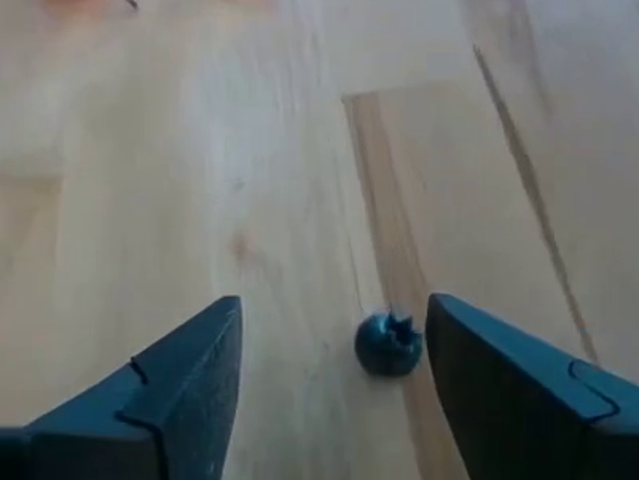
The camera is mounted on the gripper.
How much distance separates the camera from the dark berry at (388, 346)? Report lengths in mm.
Around 122 mm
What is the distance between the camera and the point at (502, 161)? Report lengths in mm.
Around 147 mm
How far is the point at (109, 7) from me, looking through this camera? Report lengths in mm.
Around 182 mm
